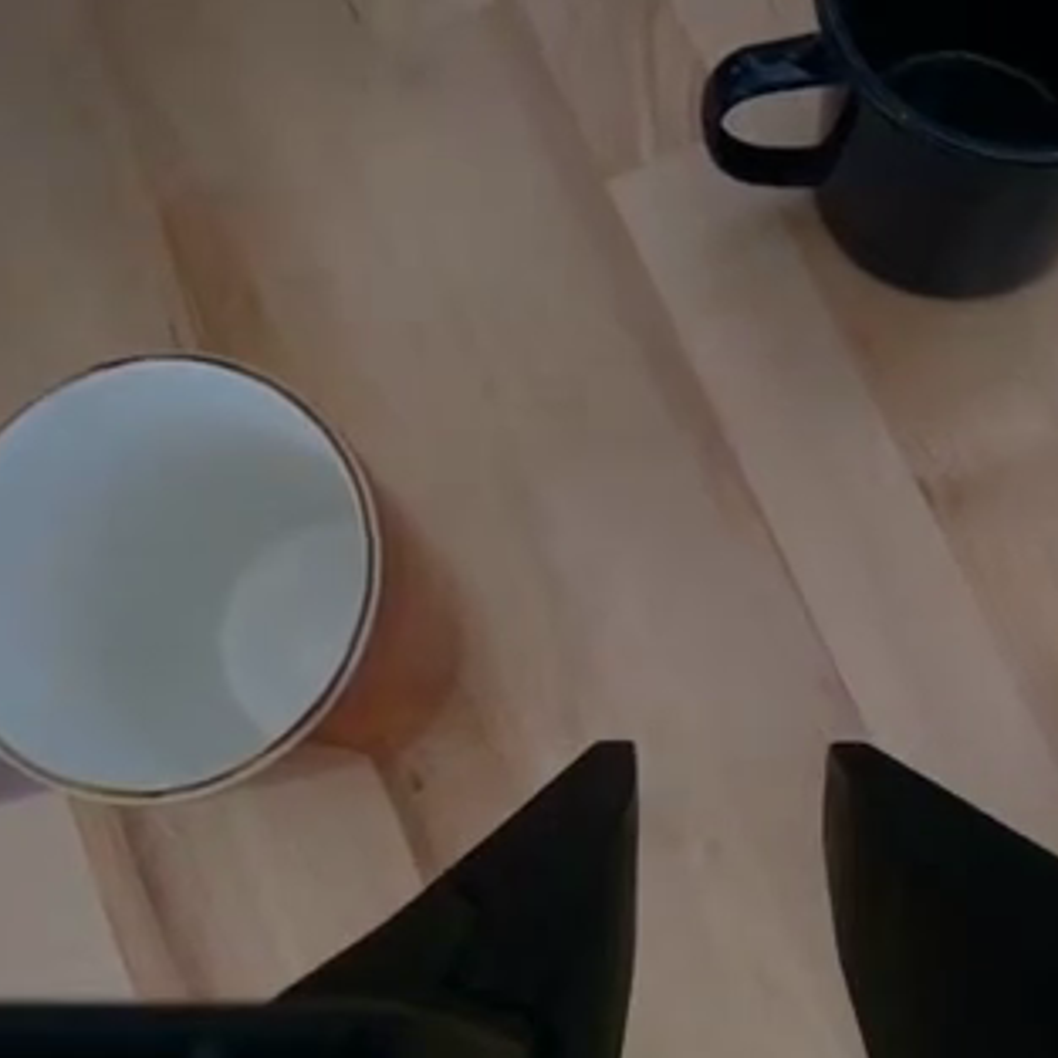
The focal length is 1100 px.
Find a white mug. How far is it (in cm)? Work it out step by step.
Position in the image: (157, 586)
Edges: (129, 360), (142, 803)
Span in the image = √((142 − 129)² + (803 − 360)²) = 443 px
Physical span ≈ 9.1 cm
Depth = focal length × physical span / span in the image = 1100 × 9.1 / 443 = 22.6 cm
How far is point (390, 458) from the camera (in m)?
0.34
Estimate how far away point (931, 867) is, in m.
0.08
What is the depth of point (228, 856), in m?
0.33
